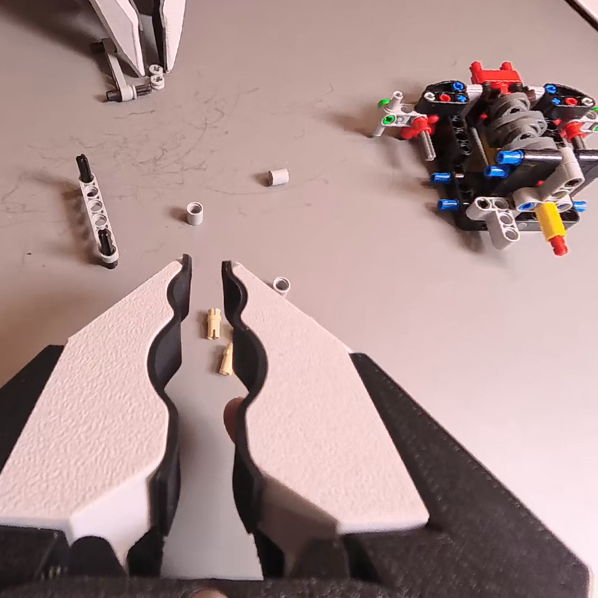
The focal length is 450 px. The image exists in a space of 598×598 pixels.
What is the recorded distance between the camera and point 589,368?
214 millimetres

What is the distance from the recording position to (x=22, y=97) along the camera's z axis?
211mm

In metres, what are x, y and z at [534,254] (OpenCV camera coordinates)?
(0.104, -0.021, 0.237)

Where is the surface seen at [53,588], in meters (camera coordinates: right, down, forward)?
(-0.029, 0.034, 0.046)

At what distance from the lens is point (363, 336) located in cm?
19.6

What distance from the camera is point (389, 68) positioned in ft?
0.922

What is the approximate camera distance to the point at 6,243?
174mm

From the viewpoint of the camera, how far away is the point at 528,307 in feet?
0.727

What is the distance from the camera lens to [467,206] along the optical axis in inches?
9.06

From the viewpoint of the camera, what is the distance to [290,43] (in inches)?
10.80

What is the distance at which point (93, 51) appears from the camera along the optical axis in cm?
23.7
